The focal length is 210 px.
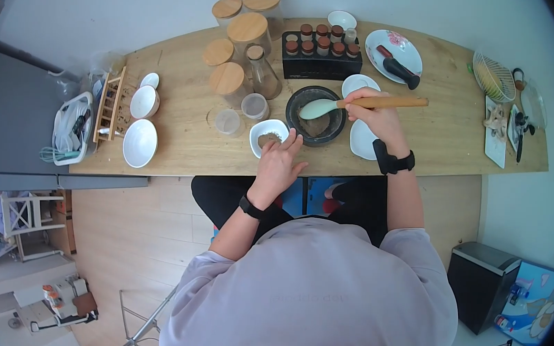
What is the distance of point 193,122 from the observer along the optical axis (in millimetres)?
591

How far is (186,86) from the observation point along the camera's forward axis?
23.68 inches

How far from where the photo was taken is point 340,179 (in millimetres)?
1095

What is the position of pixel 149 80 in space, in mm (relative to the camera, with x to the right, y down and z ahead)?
(-454, -336, 609)

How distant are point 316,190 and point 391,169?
779 mm

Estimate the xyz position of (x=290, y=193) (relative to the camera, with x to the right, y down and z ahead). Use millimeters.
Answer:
(70, 105, 1107)

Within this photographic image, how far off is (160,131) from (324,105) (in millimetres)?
510

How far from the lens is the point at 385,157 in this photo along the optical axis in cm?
36.0

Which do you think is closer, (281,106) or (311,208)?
(281,106)

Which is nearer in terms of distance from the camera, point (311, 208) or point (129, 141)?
point (129, 141)

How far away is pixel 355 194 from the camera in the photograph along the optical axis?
96.0 cm

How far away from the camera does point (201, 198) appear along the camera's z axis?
687 millimetres

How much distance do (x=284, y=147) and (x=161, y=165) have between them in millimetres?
421

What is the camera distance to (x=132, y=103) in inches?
21.47

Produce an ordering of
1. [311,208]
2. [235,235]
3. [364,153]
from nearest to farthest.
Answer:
[235,235] < [364,153] < [311,208]

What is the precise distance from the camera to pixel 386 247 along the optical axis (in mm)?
357

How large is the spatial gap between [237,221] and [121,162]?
53.4cm

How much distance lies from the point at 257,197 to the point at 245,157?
20.2cm

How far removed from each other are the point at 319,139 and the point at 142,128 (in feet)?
1.70

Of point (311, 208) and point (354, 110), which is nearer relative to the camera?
point (354, 110)

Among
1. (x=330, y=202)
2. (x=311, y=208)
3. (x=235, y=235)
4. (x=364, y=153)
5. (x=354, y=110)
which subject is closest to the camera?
(x=354, y=110)

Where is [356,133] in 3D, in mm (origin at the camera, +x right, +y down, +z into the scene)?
(205, -102, 515)

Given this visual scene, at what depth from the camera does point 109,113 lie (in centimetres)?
61.5
